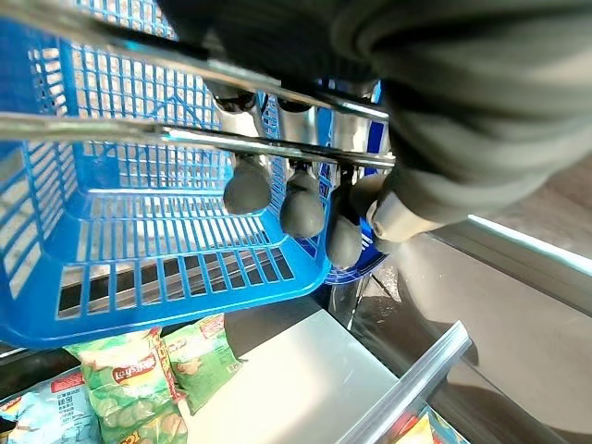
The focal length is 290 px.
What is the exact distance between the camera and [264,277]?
1.031 feet

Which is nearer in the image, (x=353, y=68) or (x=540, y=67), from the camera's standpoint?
(x=540, y=67)

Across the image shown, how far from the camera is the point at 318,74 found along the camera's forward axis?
0.250ft

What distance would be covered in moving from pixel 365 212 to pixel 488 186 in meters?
0.050

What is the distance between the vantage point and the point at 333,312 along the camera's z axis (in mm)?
998

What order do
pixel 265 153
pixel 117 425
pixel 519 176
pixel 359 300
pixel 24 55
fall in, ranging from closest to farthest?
1. pixel 519 176
2. pixel 265 153
3. pixel 24 55
4. pixel 117 425
5. pixel 359 300

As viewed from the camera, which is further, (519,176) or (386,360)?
(386,360)

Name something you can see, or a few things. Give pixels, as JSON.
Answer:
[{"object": "basket", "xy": [140, 240]}]

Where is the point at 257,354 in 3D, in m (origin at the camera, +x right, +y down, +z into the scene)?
(-0.118, 0.316, 0.780)

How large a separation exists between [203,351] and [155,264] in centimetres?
35.2

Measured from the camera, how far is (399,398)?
0.450m

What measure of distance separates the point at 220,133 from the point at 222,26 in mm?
39

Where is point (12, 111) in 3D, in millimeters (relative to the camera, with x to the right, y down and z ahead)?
(-169, -74, 167)

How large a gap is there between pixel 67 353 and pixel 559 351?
0.971m

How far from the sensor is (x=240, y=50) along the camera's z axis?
0.071 metres

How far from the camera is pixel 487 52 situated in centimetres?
4.4

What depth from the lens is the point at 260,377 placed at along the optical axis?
736 mm

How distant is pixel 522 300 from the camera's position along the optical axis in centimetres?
64.8
